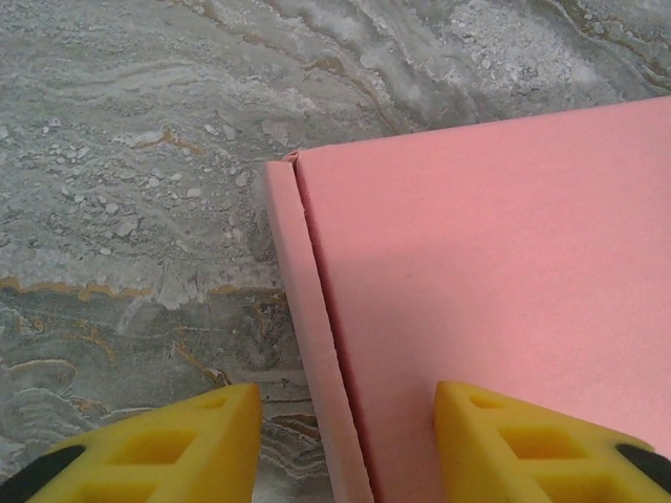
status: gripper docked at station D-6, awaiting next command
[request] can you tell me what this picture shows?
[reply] a close view of a pink cardboard box on a grey stone-look surface, with two yellow gripper fingers at the bottom of the frame.
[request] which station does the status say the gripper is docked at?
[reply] it's docked at station D-6.
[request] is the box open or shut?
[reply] the box looks shut, with its flap tucked in along the edge.
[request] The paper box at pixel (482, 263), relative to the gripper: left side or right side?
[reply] In the photo, the paper box at pixel (482, 263) is found to the right of the gripper.
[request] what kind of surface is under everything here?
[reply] a grey marble-patterned surface
